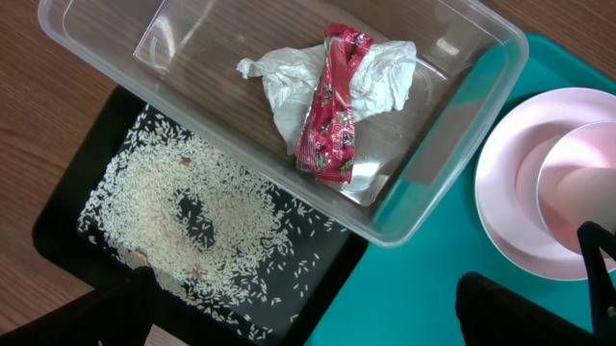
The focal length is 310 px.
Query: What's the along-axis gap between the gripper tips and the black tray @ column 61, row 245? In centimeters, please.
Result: 17.2 cm
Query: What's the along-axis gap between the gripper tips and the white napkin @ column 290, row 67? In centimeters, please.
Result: 20.1 cm
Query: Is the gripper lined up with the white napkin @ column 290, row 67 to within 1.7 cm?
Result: no
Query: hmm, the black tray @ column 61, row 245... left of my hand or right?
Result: left
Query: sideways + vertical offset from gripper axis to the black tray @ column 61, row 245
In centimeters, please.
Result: left 24.5 cm, down 12.6 cm
